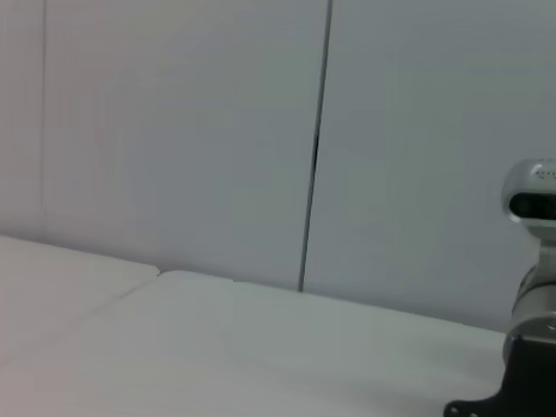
(1) How far off is the spot at pixel (261, 378) from whoever took this picture?
Solution: about 26.9 inches
(2) Tell me if the spot at pixel (237, 247) is nearer to the camera than 70 inches. (Y/N)
Solution: Y
(3) Distance of the spot at pixel (212, 390) from the lens?
Solution: about 25.8 inches
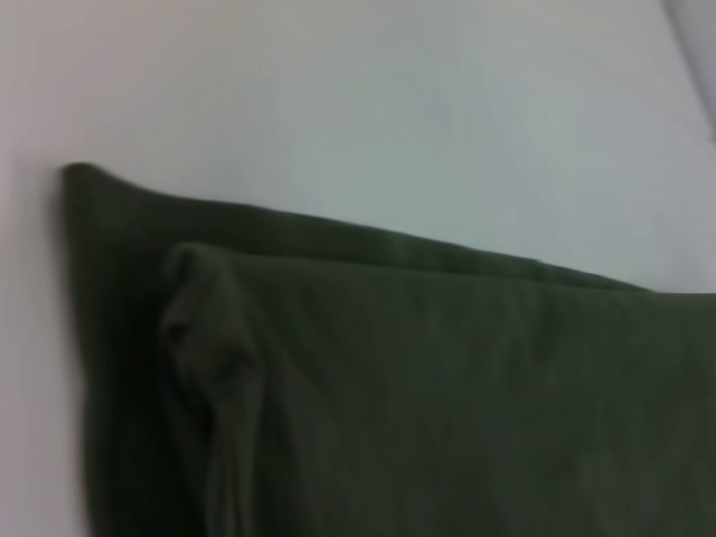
(4) How far off is the spot at pixel (76, 57) from whoever took this picture?
Solution: about 8.7 inches
(5) Tell me if the spot at pixel (703, 182) is nearer to the camera than 20 inches. (Y/N)
Solution: N
(6) Distance of the spot at pixel (624, 472) from the lens?
Solution: about 14.0 inches
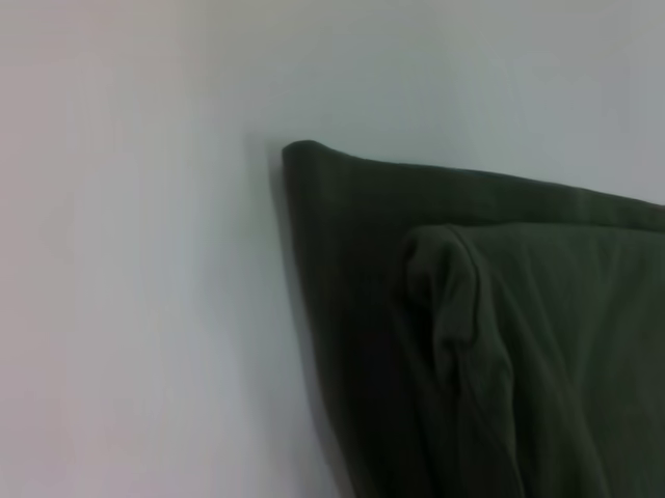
(7) How far off is the spot at pixel (393, 334) from whoever took this picture?
Solution: about 8.1 inches
(8) Tell me if the spot at pixel (269, 322) is nearer to the camera than 3 inches. (Y/N)
Solution: N
(9) Distance of the spot at pixel (65, 458) from the lens?
Solution: about 5.9 inches
